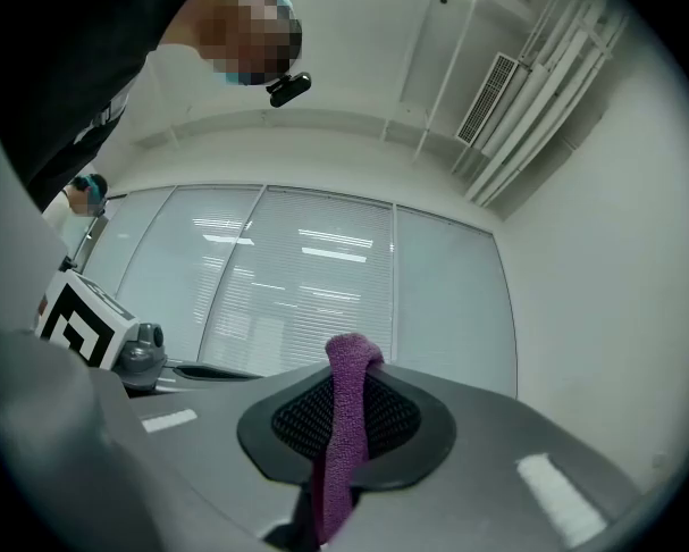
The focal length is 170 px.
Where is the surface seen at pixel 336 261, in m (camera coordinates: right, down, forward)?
(-0.051, -0.091, 1.089)

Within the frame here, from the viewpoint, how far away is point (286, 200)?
125.8 cm

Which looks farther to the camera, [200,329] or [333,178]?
[333,178]

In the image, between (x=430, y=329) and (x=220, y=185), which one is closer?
(x=430, y=329)

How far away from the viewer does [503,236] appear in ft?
4.64

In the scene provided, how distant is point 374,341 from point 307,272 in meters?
0.57

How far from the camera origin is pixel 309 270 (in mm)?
1042

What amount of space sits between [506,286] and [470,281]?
18.92 inches

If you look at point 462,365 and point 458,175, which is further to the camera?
point 458,175

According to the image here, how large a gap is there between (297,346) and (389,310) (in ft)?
1.86

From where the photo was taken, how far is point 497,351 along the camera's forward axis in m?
0.97

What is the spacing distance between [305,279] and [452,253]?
1.15m

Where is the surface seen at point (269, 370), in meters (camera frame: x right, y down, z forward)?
(-0.396, 0.498, 0.794)

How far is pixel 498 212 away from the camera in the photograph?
5.094 ft

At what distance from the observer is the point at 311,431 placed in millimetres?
68

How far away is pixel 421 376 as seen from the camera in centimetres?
7.4

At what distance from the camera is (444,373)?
0.88 meters
